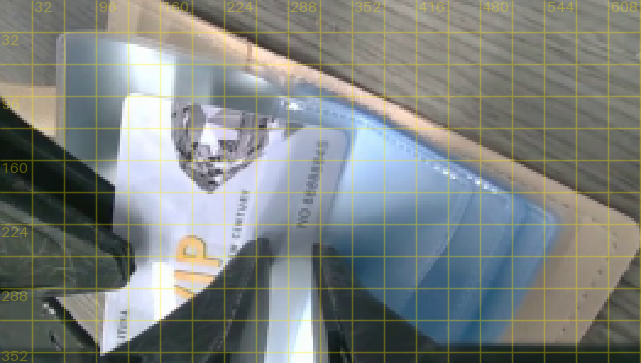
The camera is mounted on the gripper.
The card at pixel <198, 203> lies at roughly 14.2 centimeters from the camera.
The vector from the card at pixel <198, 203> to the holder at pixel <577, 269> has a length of 8.8 centimeters.
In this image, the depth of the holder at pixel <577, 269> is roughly 11.9 centimeters.
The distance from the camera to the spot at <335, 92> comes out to 14.5 centimeters.
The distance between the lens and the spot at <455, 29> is 12.6 centimeters.
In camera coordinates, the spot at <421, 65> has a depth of 13.2 centimeters.
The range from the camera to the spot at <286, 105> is 14.4 centimeters.
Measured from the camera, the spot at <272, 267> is 15.1 centimeters away.
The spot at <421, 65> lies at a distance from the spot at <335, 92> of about 2.4 centimeters.
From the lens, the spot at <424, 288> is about 13.4 centimeters away.
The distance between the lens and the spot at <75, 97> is 15.2 centimeters.
